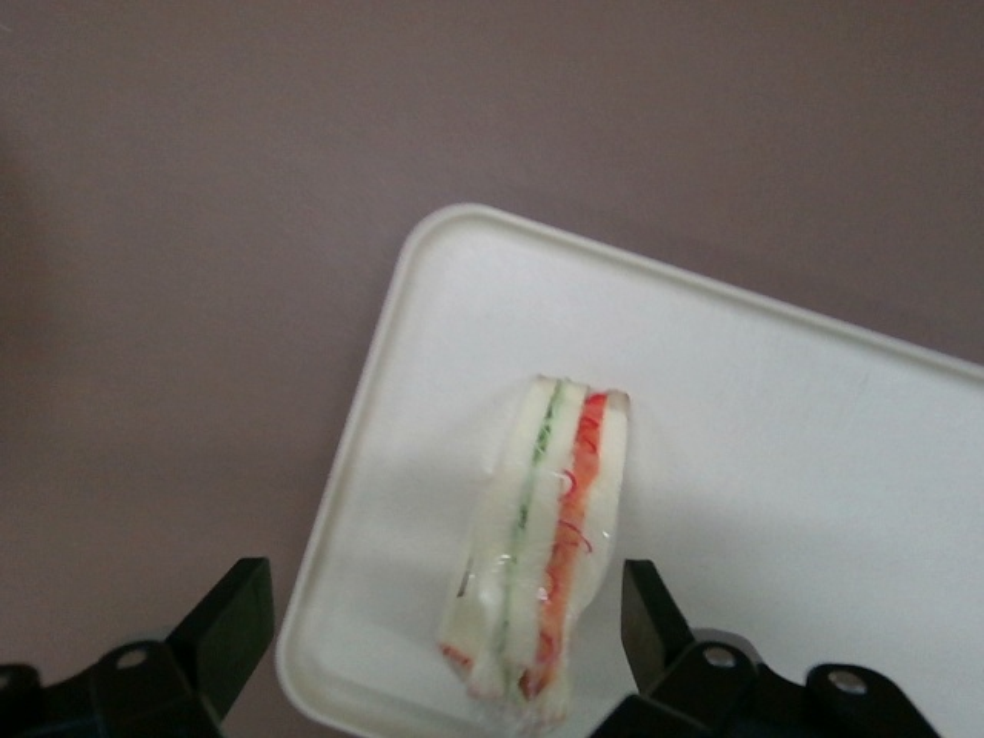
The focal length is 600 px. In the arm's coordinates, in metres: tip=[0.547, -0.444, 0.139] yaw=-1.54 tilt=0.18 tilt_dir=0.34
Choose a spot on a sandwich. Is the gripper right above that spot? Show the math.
Sandwich: pixel (554, 525)
Going straight down, the gripper lands at: (480, 495)
Gap right in the image ≈ 0.032 m
Gap up in the image ≈ -0.007 m
Image right, in the arm's axes = (cos(yaw), sin(yaw)) = (cos(-1.54), sin(-1.54)) = (0.031, -1.000)
Image up, in the arm's axes = (-sin(yaw), cos(yaw)) = (1.000, 0.031)
Move = gap right * image right + gap up * image up = 0.032 * (0.031, -1.000) + (-0.007) * (1.000, 0.031) = (-0.006, -0.032) m
Goal = tip + move = (0.547, -0.444) + (-0.006, -0.032) = (0.541, -0.476) m
Distance to move = sqrt((-0.006)^2 + (-0.032)^2) = 0.033 m
Lined up (within 0.02 m)? 0.033 >= 0.02, so no
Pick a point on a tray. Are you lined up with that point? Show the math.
Tray: pixel (769, 417)
Going straight down, the gripper lands at: (480, 495)
Gap right in the image ≈ 0.140 m
Gap up in the image ≈ 0.031 m
Image right, in the arm's axes = (cos(yaw), sin(yaw)) = (cos(-1.54), sin(-1.54)) = (0.031, -1.000)
Image up, in the arm's axes = (-sin(yaw), cos(yaw)) = (1.000, 0.031)
Move = gap right * image right + gap up * image up = 0.140 * (0.031, -1.000) + 0.031 * (1.000, 0.031) = (0.035, -0.139) m
Goal = tip + move = (0.547, -0.444) + (0.035, -0.139) = (0.582, -0.583) m
Distance to move = sqrt(0.035^2 + (-0.139)^2) = 0.143 m
Lined up (within 0.02 m)? 0.143 >= 0.02, so no
